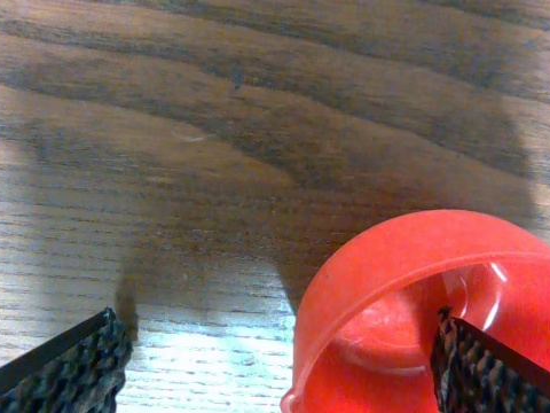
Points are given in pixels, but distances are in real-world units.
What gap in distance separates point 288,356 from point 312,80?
73 mm

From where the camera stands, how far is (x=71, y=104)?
8.4cm

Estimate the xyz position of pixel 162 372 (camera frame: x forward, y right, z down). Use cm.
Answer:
(10.4, -3.1, 4.6)

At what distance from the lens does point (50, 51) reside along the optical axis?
0.081m

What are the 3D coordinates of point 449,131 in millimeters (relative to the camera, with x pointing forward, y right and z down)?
(87, 41, -18)

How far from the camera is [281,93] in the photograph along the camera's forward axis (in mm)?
84

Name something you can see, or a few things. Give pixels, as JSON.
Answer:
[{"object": "glossy red plastic scoop", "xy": [407, 248]}]

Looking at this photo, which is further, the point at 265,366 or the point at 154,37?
the point at 265,366

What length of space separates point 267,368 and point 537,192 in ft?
0.279

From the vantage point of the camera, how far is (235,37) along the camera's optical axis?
0.081 metres

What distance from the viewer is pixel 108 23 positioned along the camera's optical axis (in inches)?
3.15

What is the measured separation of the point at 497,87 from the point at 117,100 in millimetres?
87

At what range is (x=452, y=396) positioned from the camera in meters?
0.091

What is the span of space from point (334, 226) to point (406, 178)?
21mm

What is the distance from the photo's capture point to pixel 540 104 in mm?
86

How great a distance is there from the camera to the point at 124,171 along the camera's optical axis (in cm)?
8.8
